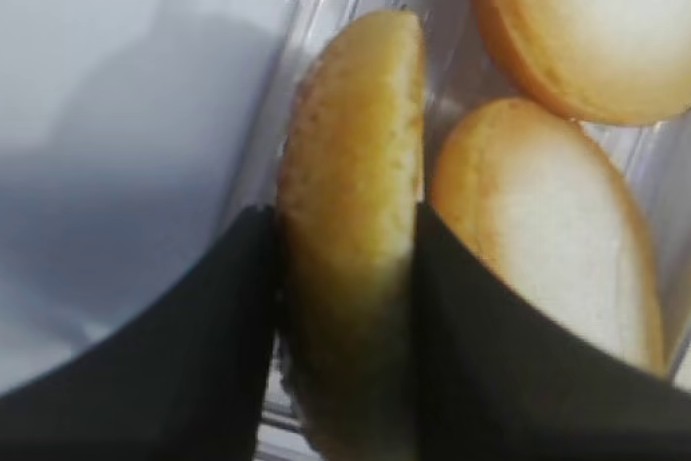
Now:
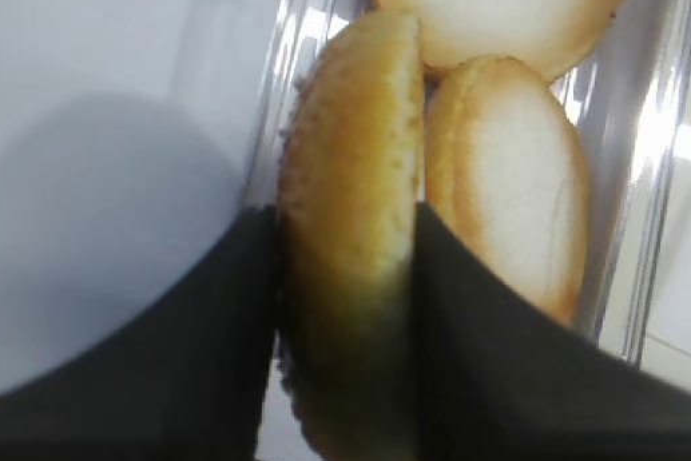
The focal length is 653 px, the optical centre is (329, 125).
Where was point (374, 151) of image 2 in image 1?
moved
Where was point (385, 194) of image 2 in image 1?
moved
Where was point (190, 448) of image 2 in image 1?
on the gripper
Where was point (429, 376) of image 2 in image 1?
on the gripper
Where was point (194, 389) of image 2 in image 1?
on the gripper
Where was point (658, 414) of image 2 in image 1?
on the gripper
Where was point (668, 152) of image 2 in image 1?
out of view
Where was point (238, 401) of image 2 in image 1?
on the gripper
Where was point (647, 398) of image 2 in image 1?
on the gripper
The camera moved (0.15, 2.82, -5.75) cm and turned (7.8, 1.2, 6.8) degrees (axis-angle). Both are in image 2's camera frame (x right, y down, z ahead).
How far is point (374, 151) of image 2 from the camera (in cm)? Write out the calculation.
Match in image 1: it moved, so can't triangulate
Depth by eye ≈ 10.1 cm
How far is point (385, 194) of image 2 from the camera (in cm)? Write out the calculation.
Match in image 1: it moved, so can't triangulate
Depth by eye ≈ 9.8 cm
